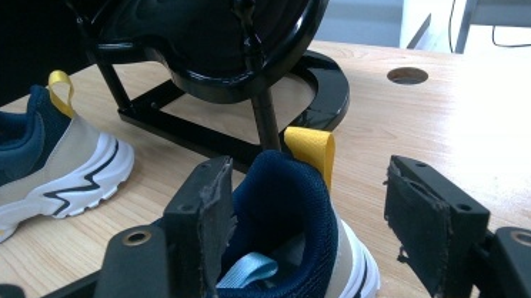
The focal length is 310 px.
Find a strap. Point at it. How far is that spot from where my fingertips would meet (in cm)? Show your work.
Where the fingertips would meet: at (307, 178), depth ≈ 11.2 cm
Strap: at (57, 77), depth ≈ 24.7 cm
Forward = object depth - fingertip depth = 24.7 - 11.2 = 13.5 cm
Right of the fingertips ≈ -19.0 cm
Down from the fingertips ≈ -7.3 cm
Distance = √(forward² + right² + down²) = √(13.5² + (-19.0)² + (-7.3)²) = 24.4 cm
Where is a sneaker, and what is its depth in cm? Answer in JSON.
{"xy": [56, 164], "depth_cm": 25.7}
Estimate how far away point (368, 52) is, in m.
0.464
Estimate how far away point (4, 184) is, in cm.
24.5
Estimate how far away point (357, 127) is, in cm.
32.7
